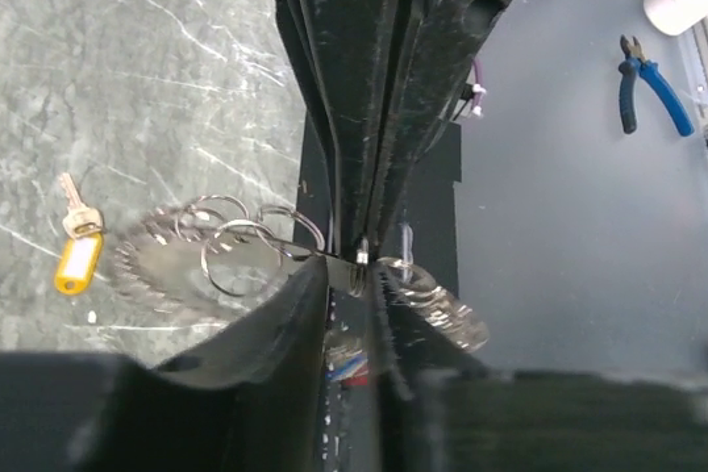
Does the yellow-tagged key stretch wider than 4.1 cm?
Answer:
Nope
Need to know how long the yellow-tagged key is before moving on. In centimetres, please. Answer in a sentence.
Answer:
Judging from the image, the yellow-tagged key is about 4.2 cm long.
